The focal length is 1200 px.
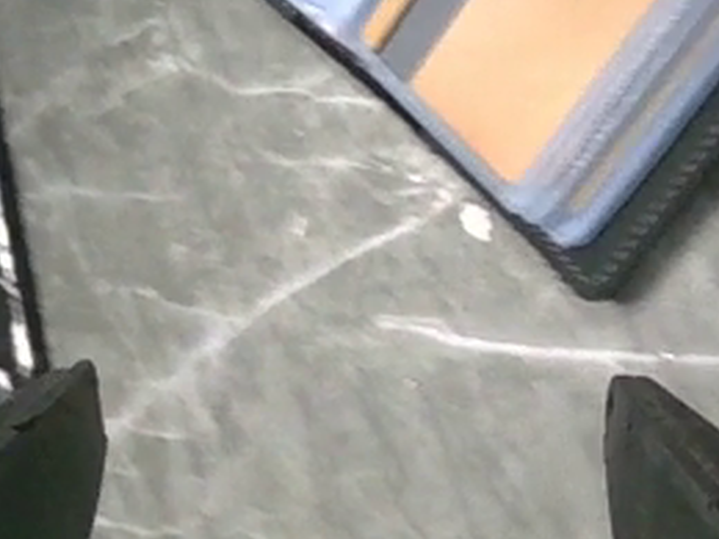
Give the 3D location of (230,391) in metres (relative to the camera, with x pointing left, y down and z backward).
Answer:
(0.031, 0.029, -0.291)

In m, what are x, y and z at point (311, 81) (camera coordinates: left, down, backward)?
(0.011, -0.044, -0.280)

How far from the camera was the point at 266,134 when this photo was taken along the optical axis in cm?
28.7

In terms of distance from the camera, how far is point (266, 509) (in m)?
0.284

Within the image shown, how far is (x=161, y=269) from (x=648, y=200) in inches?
5.20

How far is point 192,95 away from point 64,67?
0.048 meters

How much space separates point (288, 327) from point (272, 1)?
7.6 centimetres

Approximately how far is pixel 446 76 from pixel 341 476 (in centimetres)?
9.3

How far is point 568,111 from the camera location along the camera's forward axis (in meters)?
0.224

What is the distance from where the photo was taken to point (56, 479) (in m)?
0.129

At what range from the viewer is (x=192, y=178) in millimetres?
300

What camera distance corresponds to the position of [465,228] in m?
0.255

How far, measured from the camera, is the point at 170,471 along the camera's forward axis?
0.301 m

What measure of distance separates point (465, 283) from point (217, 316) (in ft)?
0.229

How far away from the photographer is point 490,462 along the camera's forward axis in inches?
9.86

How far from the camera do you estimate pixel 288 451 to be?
280mm

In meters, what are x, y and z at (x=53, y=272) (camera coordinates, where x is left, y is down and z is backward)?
(0.082, 0.001, -0.327)
